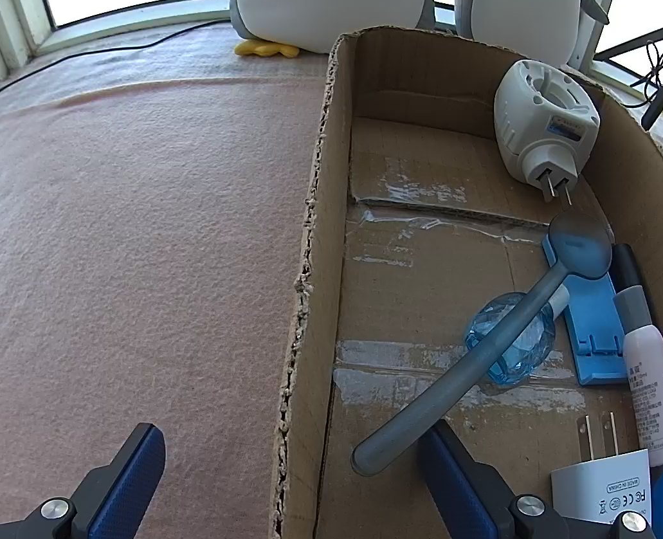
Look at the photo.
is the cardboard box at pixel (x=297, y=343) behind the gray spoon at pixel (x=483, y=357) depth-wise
No

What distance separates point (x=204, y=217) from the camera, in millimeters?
~178 millimeters

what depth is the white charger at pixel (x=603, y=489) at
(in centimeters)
~8.6 centimeters

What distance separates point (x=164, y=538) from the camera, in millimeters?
~95 millimeters

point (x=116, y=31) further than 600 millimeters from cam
No

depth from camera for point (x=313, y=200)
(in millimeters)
~91 millimeters

